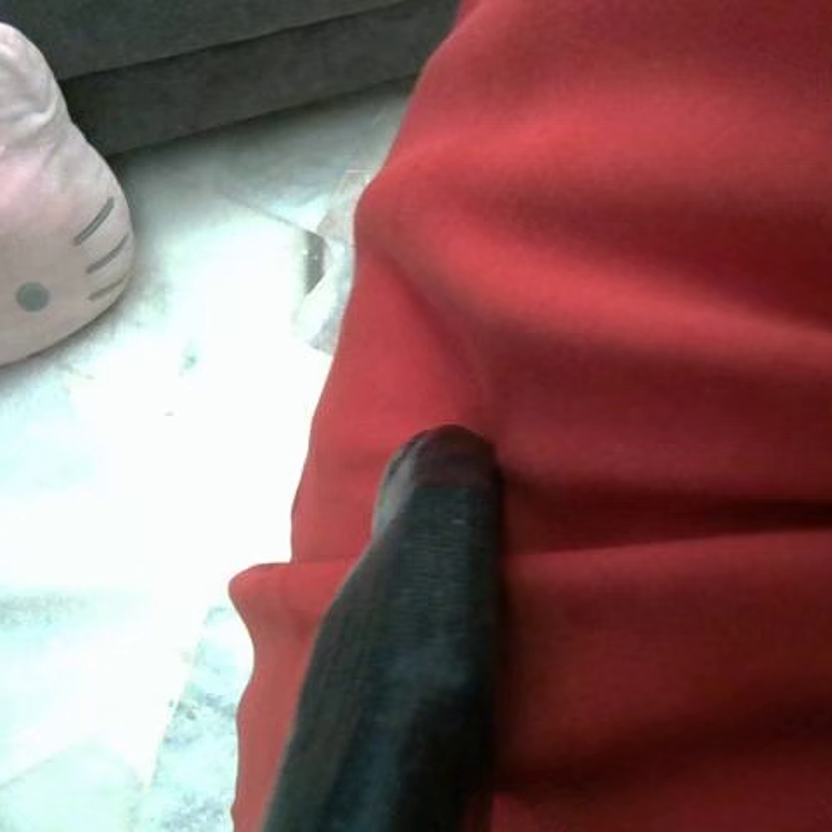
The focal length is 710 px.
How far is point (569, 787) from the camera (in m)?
0.07
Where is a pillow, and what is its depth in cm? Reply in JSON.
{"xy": [16, 193], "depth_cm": 68.1}
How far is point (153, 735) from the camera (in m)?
0.70
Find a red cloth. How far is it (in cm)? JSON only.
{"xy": [709, 347], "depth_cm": 6.5}
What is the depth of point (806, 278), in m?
0.07
